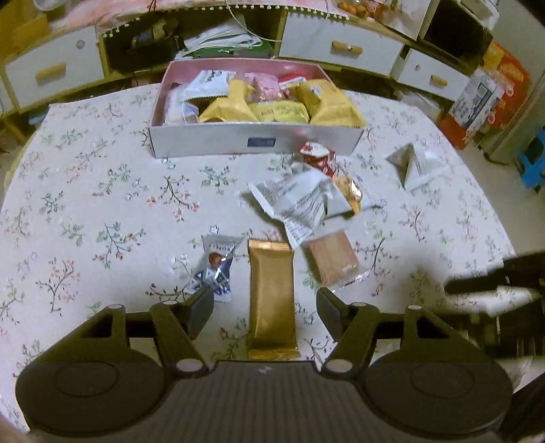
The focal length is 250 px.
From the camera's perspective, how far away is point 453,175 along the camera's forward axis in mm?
344

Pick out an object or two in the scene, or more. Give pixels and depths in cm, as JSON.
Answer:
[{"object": "counter", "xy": [85, 204], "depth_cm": 21.7}, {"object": "blue-and-white candy wrapper", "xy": [217, 264], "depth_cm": 20.0}, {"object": "brown square packet", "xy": [332, 261], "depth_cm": 20.9}, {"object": "gold bar packet", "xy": [271, 302], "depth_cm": 19.4}]

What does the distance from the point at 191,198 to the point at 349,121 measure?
0.20 meters

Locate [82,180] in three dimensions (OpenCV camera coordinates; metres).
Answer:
(-0.208, -0.060, 0.231)

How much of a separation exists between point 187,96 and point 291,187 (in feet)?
0.56

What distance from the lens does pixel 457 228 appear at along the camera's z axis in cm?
28.1

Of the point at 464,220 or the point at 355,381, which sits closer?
the point at 355,381

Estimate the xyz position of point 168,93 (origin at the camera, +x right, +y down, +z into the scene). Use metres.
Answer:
(-0.124, -0.181, 0.275)

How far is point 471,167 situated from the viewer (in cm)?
95.0

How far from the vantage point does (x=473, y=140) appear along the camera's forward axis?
106.6 centimetres

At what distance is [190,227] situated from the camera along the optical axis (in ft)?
0.74

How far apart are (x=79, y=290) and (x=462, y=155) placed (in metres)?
1.51

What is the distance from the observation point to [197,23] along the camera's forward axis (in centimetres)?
59.0

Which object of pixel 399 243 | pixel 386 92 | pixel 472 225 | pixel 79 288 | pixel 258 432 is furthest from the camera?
pixel 386 92

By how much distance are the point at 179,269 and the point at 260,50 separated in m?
0.69

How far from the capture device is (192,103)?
265 mm

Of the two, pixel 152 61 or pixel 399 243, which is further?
pixel 152 61

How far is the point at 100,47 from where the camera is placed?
0.45 metres
